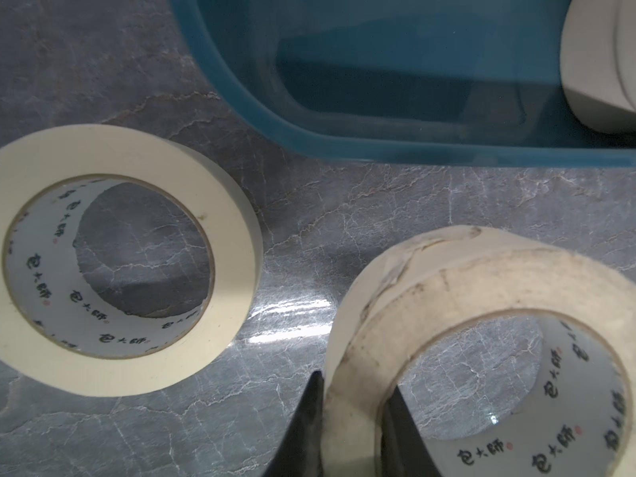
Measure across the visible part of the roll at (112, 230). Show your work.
True span ≈ 11.5 cm
Endpoints: (112, 126), (112, 395)
Span in the image = 395 − 126 = 269 px
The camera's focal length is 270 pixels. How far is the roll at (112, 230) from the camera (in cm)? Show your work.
Depth = focal length × true span / span in the image = 270 × 11.5 / 269 = 11.5 cm
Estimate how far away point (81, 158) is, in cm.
10.8
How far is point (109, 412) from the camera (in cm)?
16.2
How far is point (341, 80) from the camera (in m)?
0.155
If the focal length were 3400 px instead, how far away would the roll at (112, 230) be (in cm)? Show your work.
Depth = focal length × true span / span in the image = 3400 × 11.5 / 269 = 145.4 cm
